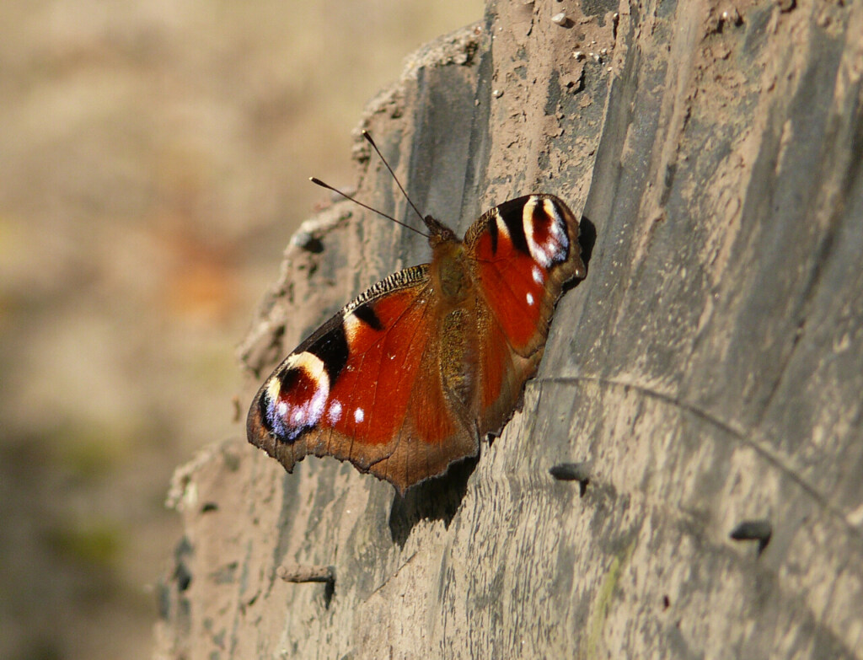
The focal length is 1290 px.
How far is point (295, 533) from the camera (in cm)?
17.9
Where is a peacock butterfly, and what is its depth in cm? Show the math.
Location: (427, 351)
Edges: (285, 467), (577, 226)
Span in the image = √((577 − 285)² + (467 − 226)²) = 379 px
Actual span ≈ 4.6 cm
Depth = focal length × actual span ÷ span in the image = 1290 × 4.6 ÷ 379 = 15.7 cm
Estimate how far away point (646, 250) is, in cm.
12.7
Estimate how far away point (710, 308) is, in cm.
11.7
